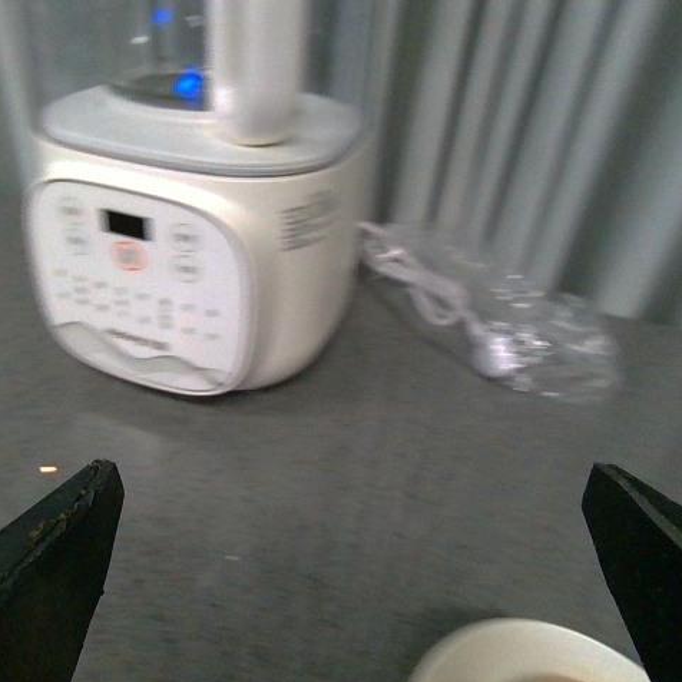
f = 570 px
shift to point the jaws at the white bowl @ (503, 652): Right 0.08 metres / down 0.15 metres.
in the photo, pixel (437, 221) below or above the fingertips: Above.
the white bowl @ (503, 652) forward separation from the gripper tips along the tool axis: 0.06 metres.
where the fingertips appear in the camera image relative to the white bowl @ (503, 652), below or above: Above.
